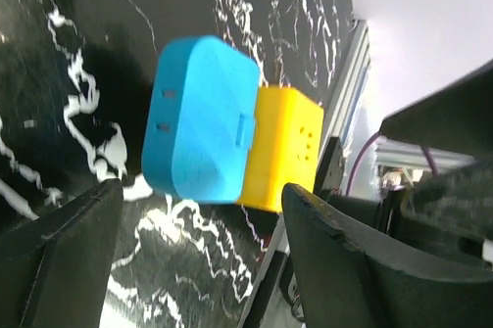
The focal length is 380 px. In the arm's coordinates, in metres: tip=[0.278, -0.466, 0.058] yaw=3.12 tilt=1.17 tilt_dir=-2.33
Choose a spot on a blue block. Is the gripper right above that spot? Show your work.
Blue block: pixel (200, 121)
Where the gripper would land: (199, 189)
Gap right in the image ≈ -0.001 m
Gap up in the image ≈ 0.026 m
Image right, in the arm's axes = (cos(yaw), sin(yaw)) = (cos(3.12), sin(3.12)) = (-1.000, 0.022)
Image up, in the arm's axes = (-sin(yaw), cos(yaw)) = (-0.022, -1.000)
Move = gap right × image right + gap up × image up = -0.001 × (-1.000, 0.022) + 0.026 × (-0.022, -1.000) = (0.000, -0.026) m
New position = tip + move = (0.278, -0.466) + (0.000, -0.026) = (0.278, -0.492) m
Length of the move = √(0.000² + (-0.026)²) = 0.026 m
Lined up (within 0.02 m)? 0.026 ≥ 0.02, so no
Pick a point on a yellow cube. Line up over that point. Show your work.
Yellow cube: pixel (289, 121)
Where the gripper would land: (199, 189)
Gap right in the image ≈ 0.051 m
Gap up in the image ≈ 0.024 m
Image right, in the arm's axes = (cos(yaw), sin(yaw)) = (cos(3.12), sin(3.12)) = (-1.000, 0.022)
Image up, in the arm's axes = (-sin(yaw), cos(yaw)) = (-0.022, -1.000)
Move = gap right × image right + gap up × image up = 0.051 × (-1.000, 0.022) + 0.024 × (-0.022, -1.000) = (-0.052, -0.023) m
New position = tip + move = (0.278, -0.466) + (-0.052, -0.023) = (0.226, -0.489) m
Length of the move = √((-0.052)² + (-0.023)²) = 0.057 m
Lined up to begin with (within 0.02 m)? 0.057 ≥ 0.02, so no
